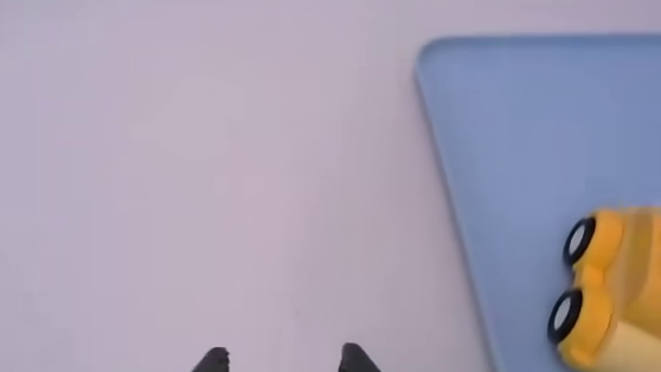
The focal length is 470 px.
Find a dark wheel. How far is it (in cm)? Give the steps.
Location: (568, 308)
Opposite edges: (554, 342), (574, 289)
Span in pixels = √((574 − 554)² + (342 − 289)²) = 57 px
True span ≈ 2.8 cm
Depth = focal length × true span ÷ span in pixels = 470 × 2.8 ÷ 57 = 23.1 cm
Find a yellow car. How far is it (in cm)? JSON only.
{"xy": [604, 325], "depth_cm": 21.0}
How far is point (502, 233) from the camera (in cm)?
27.6
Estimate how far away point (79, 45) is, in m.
0.395
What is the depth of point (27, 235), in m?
0.286
